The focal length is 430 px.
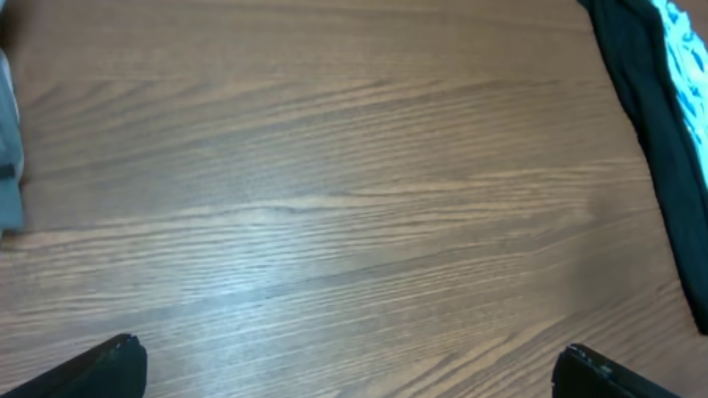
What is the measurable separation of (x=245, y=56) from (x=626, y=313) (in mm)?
489

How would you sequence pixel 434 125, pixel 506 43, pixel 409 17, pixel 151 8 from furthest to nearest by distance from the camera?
pixel 506 43, pixel 409 17, pixel 434 125, pixel 151 8

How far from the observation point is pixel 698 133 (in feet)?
1.971

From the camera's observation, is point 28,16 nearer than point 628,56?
Yes

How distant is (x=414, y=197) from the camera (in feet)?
1.403

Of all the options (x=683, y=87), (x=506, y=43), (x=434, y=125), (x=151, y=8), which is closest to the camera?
(x=151, y=8)

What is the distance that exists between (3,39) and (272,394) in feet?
1.138

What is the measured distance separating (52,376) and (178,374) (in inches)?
10.29

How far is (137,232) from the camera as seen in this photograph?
0.325m

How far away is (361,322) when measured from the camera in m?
0.364

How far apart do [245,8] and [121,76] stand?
0.142 meters

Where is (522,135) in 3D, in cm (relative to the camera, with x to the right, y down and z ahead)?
(20.1, -7.6, 51.6)

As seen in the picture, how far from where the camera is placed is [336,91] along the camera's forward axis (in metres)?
0.439

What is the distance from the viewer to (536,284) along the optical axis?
44.6 centimetres

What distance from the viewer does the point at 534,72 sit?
22.29 inches

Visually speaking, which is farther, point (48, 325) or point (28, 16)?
point (28, 16)

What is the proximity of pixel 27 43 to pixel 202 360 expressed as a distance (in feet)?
0.941

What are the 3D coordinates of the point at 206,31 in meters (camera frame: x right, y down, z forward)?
(-0.139, -0.158, 0.409)

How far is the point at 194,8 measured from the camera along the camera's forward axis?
0.412m

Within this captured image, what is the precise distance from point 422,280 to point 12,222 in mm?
312

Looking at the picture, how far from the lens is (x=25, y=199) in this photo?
305mm

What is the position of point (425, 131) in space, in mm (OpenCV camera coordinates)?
(76, -72, 462)

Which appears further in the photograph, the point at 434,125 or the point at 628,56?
the point at 628,56
